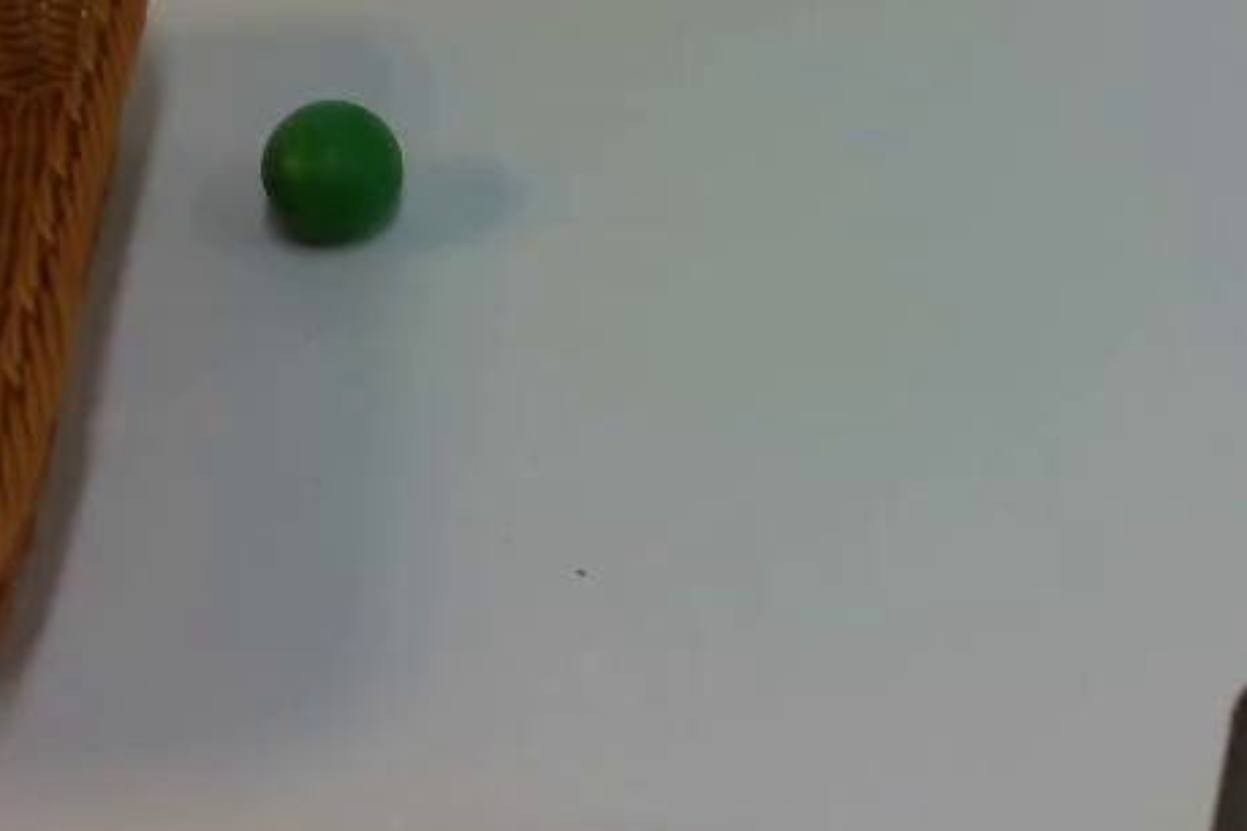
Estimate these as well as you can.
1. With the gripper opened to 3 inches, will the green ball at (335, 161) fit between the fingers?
Yes
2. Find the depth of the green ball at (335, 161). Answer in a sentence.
The green ball at (335, 161) is at a depth of 0.519 metres.
